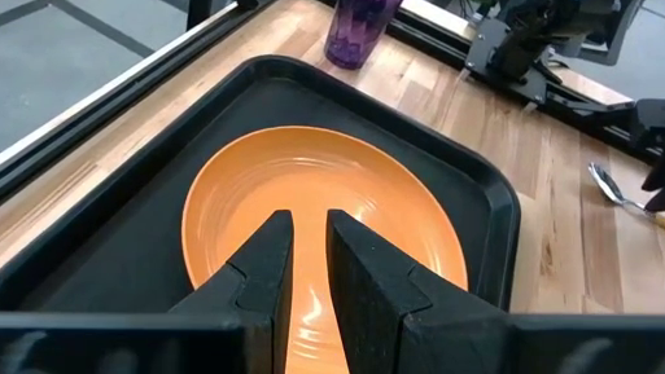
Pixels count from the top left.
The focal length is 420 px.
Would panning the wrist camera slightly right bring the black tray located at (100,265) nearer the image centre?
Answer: no
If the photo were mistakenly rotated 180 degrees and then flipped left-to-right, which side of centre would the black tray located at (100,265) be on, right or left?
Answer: left
